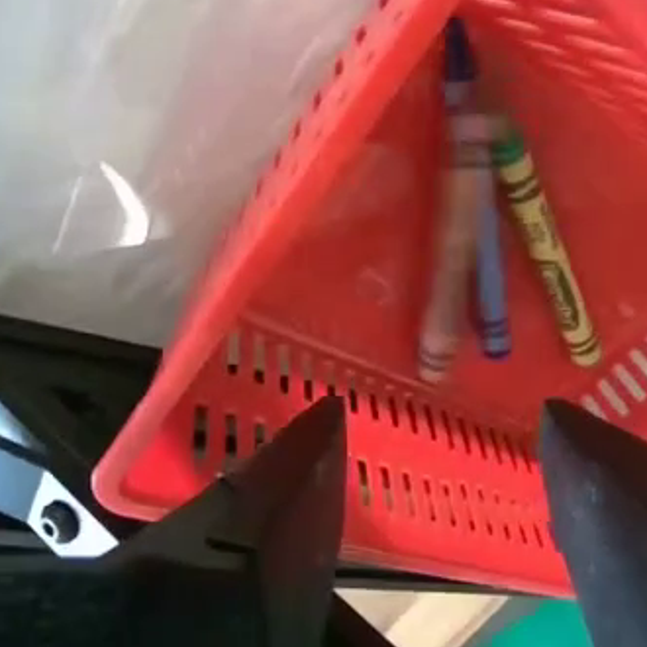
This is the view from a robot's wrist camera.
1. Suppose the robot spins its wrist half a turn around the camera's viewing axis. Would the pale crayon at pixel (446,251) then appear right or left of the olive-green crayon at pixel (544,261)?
Right
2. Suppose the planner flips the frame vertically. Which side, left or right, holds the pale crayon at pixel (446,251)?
Right
